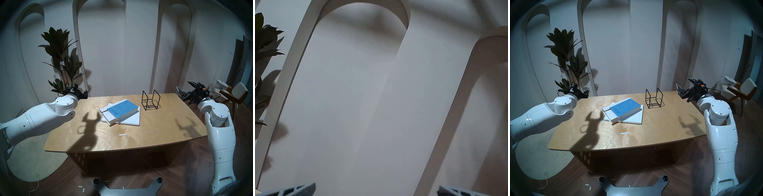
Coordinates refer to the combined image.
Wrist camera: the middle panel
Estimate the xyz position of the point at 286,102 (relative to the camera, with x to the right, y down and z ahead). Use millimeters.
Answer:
(-835, 21, 1628)

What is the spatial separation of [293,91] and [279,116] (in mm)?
251

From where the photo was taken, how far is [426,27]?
1437mm

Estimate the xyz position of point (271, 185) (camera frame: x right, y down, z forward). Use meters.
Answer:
(-1.007, 0.765, 1.529)

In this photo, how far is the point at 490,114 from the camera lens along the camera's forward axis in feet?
4.93

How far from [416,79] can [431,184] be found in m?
0.84

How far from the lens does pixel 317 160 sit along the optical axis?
1.53 m

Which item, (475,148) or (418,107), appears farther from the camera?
(475,148)

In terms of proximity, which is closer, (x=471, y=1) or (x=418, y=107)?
(x=418, y=107)

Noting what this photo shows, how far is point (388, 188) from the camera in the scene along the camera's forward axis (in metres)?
1.28

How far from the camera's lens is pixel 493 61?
1567 millimetres

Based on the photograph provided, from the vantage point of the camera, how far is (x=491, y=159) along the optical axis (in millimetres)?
1445

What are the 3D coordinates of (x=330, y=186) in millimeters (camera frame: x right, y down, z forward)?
(-429, 731, 1486)

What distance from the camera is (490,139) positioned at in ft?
4.83

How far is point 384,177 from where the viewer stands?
1.29 m

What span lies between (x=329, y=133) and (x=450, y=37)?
1192 mm

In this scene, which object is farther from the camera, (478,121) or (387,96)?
(478,121)

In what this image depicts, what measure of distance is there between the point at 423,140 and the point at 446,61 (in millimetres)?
586

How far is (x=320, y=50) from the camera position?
5.479 ft

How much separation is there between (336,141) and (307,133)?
0.27m

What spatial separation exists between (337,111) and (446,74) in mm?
891
